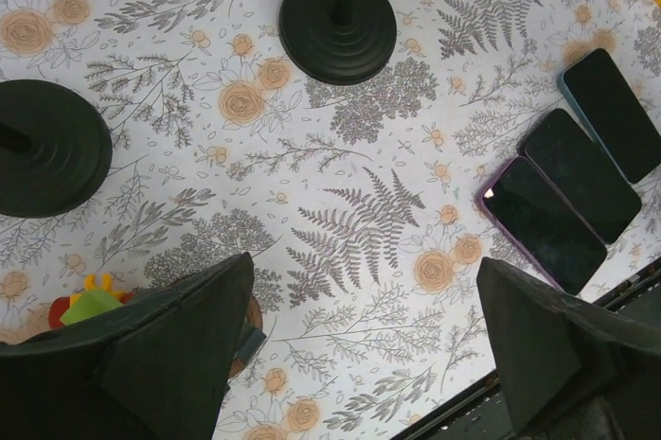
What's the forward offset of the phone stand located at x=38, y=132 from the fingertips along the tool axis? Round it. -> about 17 cm
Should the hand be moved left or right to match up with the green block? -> left
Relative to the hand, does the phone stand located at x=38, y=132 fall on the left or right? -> left
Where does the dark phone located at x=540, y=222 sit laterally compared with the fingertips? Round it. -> 17 cm right
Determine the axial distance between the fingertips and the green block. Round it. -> about 5 cm
